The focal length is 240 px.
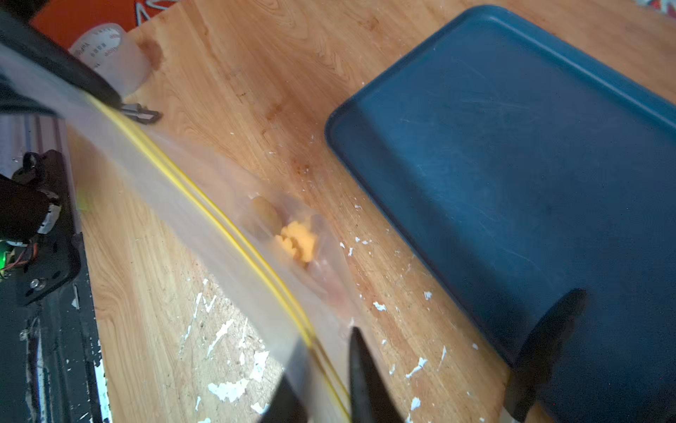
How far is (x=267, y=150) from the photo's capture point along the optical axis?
296mm

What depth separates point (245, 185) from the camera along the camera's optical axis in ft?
0.93

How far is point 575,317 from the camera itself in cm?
16.8

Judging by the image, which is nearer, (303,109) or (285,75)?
(303,109)

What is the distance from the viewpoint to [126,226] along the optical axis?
0.29 metres

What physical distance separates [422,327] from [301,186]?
178 mm

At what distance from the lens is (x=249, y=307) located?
0.24 meters

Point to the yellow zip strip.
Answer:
(190, 189)

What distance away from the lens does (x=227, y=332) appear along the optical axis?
0.23 metres

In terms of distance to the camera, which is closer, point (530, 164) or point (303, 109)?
point (530, 164)

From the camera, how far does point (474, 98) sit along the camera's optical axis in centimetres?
26.6

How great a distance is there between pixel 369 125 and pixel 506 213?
16.3cm

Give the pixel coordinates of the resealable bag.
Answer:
(165,190)

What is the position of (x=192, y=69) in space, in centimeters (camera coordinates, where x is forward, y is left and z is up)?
(36.5, 21.2, 19.7)

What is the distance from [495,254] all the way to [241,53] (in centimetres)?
41.0

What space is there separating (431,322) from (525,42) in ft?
1.04

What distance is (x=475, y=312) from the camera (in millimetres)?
204

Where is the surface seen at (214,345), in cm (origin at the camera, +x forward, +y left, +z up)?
(23.2, 11.4, -12.8)

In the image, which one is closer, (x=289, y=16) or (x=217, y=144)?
(x=217, y=144)
